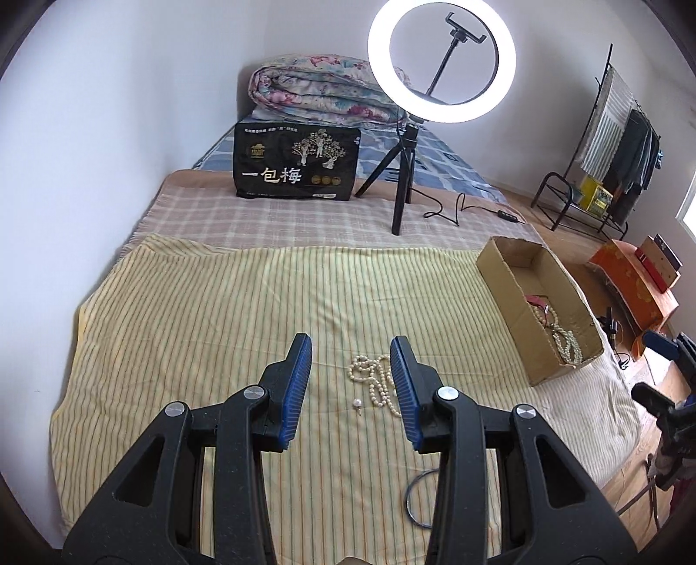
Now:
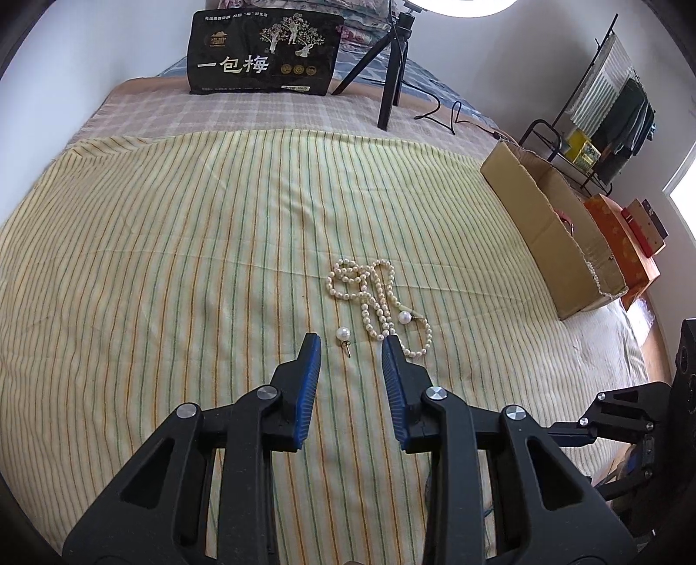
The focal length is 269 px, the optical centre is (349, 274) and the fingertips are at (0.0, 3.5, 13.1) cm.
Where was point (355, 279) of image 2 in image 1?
[366, 369]
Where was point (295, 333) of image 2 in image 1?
[328, 401]
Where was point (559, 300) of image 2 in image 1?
[530, 370]
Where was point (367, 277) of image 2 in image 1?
[374, 367]
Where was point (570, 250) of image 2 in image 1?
[537, 331]
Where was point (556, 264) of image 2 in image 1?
[528, 342]
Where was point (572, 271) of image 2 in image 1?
[539, 348]
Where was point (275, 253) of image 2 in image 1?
[316, 351]
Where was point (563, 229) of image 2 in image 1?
[532, 315]
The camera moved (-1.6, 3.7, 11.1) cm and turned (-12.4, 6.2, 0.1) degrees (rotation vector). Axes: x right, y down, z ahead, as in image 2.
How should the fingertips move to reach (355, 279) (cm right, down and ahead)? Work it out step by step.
Match in image 1: (366, 369)
Lens distortion: too large to triangulate
Estimated depth: about 18.3 cm
Right of the camera = (x - centre x) * depth / focal length = (355 - 349) * 18.3 / 269 = 0.4 cm
Down from the camera = (y - centre y) * depth / focal length = (279 - 274) * 18.3 / 269 = 0.3 cm
From the fingertips = (right, down, depth) - fingertips = (0.4, 0.3, 18.3) - (0.0, 3.5, 13.1) = (0.4, -3.2, 5.2) cm
Between the fingers? no
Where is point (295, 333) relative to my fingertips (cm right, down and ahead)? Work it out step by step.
Match in image 1: (328, 401)
Lens distortion: small
Without the rotation = (328, 401) rotated by (12.4, -6.2, -0.1) degrees = (301, 337)
Shift in x = 301 - 295 = 6 px, too small to triangulate
Estimated depth: about 15.4 cm
Right of the camera: about -3.2 cm
Down from the camera: about 3.5 cm
From the fingertips = (right, down, depth) - fingertips = (-3.2, 3.5, 15.4) - (0.0, 3.5, 13.1) = (-3.2, 0.0, 2.3) cm
Between the fingers? no
